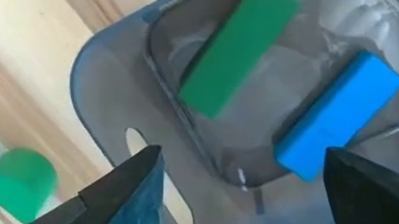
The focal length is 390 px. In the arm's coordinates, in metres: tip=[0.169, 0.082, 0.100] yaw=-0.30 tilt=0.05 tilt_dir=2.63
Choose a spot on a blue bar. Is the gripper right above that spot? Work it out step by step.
Blue bar: at (336, 116)
Going straight down, the gripper lands at: (241, 71)
Offset right in the image: about 0.050 m
Offset up in the image: about -0.024 m
Image right, in the arm's axes = (cos(yaw), sin(yaw)) = (cos(-0.30), sin(-0.30)) = (0.955, -0.296)
Image up, in the arm's axes = (-sin(yaw), cos(yaw)) = (0.296, 0.955)
Move = offset right * image right + offset up * image up = 0.050 * (0.955, -0.296) + (-0.024) * (0.296, 0.955) = (0.041, -0.038) m
New position = tip + move = (0.169, 0.082) + (0.041, -0.038) = (0.210, 0.044) m
Length of the move = sqrt(0.041^2 + (-0.038)^2) = 0.056 m
Lined up (within 0.02 m)? 0.056 >= 0.02, so no
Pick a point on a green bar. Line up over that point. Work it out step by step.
Green bar: at (235, 46)
Going straight down, the gripper lands at: (241, 71)
Offset right in the image: about -0.003 m
Offset up in the image: about 0.014 m
Image right, in the arm's axes = (cos(yaw), sin(yaw)) = (cos(-0.30), sin(-0.30)) = (0.955, -0.296)
Image up, in the arm's axes = (-sin(yaw), cos(yaw)) = (0.296, 0.955)
Move = offset right * image right + offset up * image up = -0.003 * (0.955, -0.296) + 0.014 * (0.296, 0.955) = (0.001, 0.014) m
New position = tip + move = (0.169, 0.082) + (0.001, 0.014) = (0.170, 0.096) m
Length of the move = sqrt(0.001^2 + 0.014^2) = 0.014 m
Already lined up (within 0.02 m)? 0.014 < 0.02, so yes
